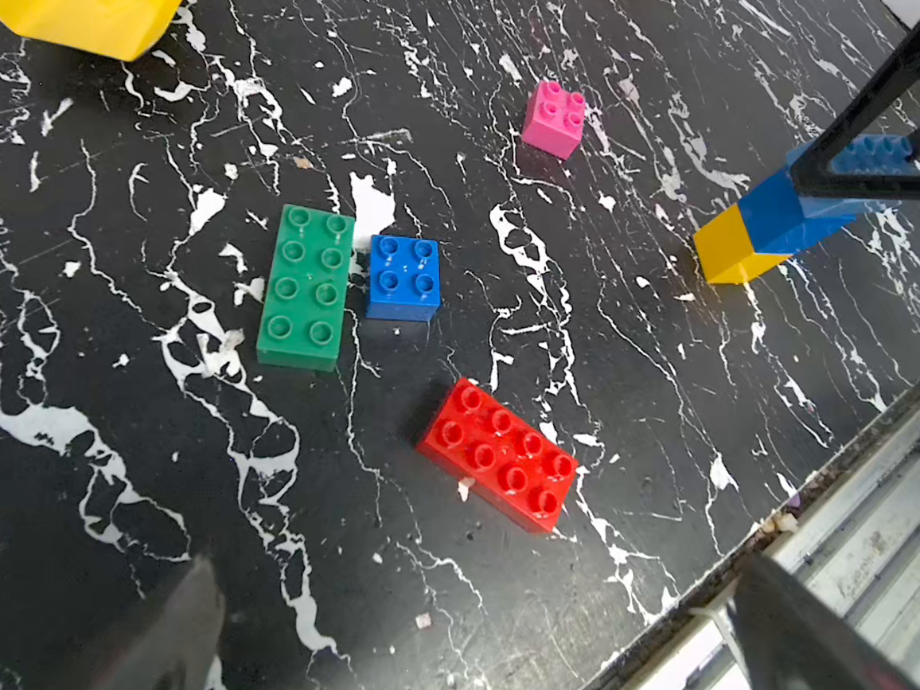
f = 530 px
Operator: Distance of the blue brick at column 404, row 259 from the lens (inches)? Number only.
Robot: 10
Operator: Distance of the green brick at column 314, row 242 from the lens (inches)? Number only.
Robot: 9
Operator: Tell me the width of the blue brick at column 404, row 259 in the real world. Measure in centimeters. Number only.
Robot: 3
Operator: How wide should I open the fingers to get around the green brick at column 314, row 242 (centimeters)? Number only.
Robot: 3
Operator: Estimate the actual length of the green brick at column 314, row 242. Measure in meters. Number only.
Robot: 0.06
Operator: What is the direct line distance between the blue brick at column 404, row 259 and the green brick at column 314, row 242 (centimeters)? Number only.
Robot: 4
